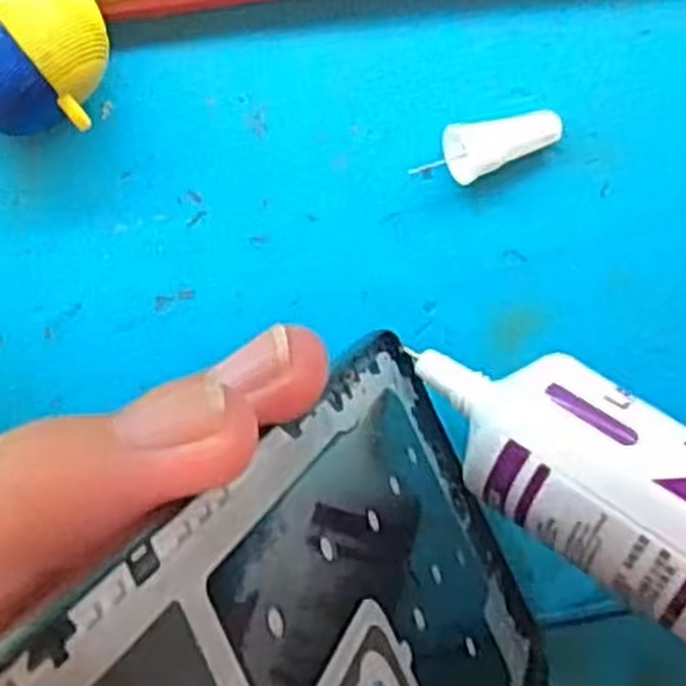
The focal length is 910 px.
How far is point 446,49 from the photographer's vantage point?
0.195 m

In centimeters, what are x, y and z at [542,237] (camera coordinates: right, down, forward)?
(3.9, -2.2, 19.6)

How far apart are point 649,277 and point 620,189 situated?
1.9 cm

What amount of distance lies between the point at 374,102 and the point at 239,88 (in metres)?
0.029

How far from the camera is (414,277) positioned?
19.3cm

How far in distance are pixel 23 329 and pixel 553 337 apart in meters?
0.109

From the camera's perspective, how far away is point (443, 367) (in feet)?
0.569

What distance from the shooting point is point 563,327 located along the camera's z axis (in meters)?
0.195

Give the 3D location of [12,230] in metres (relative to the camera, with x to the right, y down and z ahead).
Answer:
(-0.071, -0.024, 0.185)

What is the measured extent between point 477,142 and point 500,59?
0.074 ft

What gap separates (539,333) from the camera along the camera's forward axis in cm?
19.4

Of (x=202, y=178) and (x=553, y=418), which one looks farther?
(x=202, y=178)

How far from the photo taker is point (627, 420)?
152 mm

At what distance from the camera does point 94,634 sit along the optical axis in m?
0.075

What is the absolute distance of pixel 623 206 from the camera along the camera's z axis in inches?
7.74

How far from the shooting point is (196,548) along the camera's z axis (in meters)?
0.092

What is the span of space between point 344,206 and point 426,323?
0.097 ft

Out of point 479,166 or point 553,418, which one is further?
point 479,166

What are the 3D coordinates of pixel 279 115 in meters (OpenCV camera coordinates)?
(-0.014, -0.049, 0.191)

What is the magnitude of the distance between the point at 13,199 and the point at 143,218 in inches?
1.14
